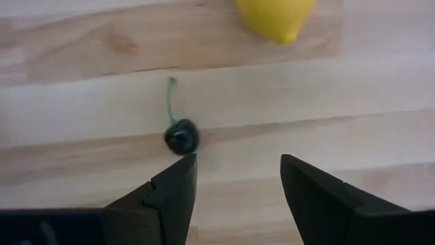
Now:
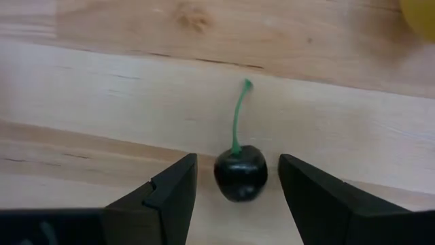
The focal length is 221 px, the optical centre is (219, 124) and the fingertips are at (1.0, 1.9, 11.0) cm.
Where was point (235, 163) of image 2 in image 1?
[175, 131]
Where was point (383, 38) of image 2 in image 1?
[243, 32]
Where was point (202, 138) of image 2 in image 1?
[151, 122]
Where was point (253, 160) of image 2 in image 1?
[186, 126]
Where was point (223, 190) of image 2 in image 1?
[173, 150]
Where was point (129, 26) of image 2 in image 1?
[81, 59]
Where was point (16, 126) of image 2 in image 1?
[19, 147]
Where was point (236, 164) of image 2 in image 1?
[176, 132]
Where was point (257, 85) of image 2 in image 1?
[178, 79]
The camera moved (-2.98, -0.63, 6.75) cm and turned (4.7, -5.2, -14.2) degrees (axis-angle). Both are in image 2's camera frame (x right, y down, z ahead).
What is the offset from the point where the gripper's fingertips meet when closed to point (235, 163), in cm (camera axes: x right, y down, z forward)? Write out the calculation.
Match in image 1: (175, 131)
Lens distortion: small
Corrected for the turn = (175, 131) rotated by (-4.7, 5.2, 14.2) degrees = (193, 140)
Shift in x = 193 - 235 = -42 px
Pixels from centre = 193 - 219 = -26 px
Depth = (focal length · move right - pixels from centre · move ahead) / shift = (221 · (-2.98) - (-26) · 6.75) / (-42) = (-658.58 - (-175.5)) / (-42) = -483.08 / (-42) = 11.5 cm
Right of the camera = (x - centre x) · depth / focal length = (235 - 219) · 11.5 / 221 = 0.8 cm
Down from the camera = (y - centre y) · depth / focal length = (163 - 124) · 11.5 / 221 = 2.0 cm
From the fingertips = (right, down, depth) - fingertips = (0.8, 2.0, 11.5) - (1.0, 1.9, 11.0) = (-0.2, 0.1, 0.5) cm
Between the fingers? yes
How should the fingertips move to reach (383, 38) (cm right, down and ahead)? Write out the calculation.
Match in image 1: (243, 32)
Lens distortion: small
Corrected for the turn = (243, 32) rotated by (-4.7, 5.2, 14.2) degrees = (282, 62)
Shift in x = 282 - 383 = -101 px
Pixels from centre = 282 - 219 = 63 px
Depth = (focal length · move right - pixels from centre · move ahead) / shift = (221 · (-2.98) - 63 · 6.75) / (-101) = (-658.58 - 425.25) / (-101) = -1083.83 / (-101) = 10.7 cm
Right of the camera ≈ 8.1 cm
Down from the camera ≈ -4.2 cm
From the fingertips = (right, down, depth) - fingertips = (8.1, -4.2, 10.7) - (1.0, 1.9, 11.0) = (7.1, -6.1, -0.3) cm
Between the fingers? no
